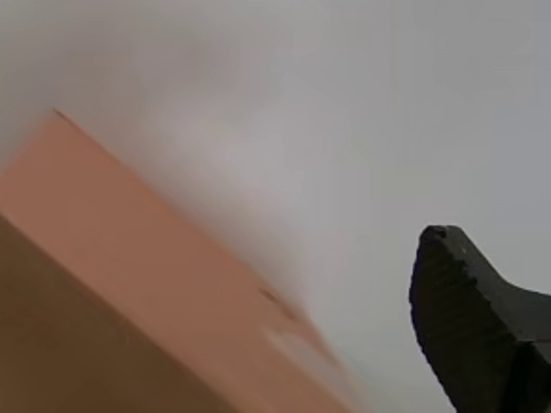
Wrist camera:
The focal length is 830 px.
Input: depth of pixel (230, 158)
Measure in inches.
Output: 17.1 in
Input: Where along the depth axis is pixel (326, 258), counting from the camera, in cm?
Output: 46.3 cm
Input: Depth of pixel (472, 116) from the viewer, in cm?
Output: 46.4 cm
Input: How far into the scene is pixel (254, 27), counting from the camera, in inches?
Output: 16.6 in
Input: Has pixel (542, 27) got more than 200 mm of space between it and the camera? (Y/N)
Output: Y
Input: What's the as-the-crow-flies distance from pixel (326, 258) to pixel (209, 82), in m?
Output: 0.117 m
